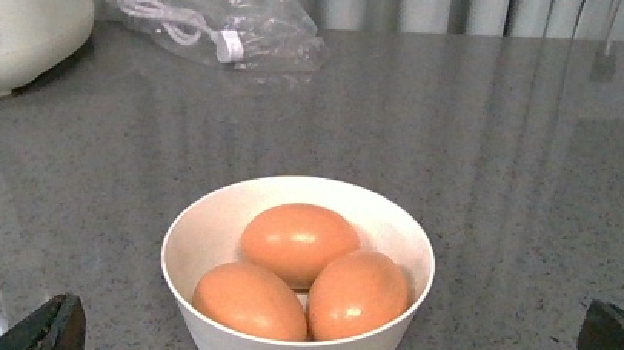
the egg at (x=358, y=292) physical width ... 1.7 in.
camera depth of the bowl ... 11.5 in.
